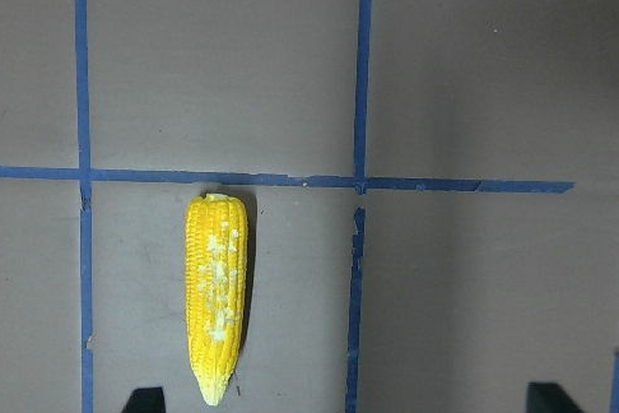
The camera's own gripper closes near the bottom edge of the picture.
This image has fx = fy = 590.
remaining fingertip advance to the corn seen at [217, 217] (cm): 32
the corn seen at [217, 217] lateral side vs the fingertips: left
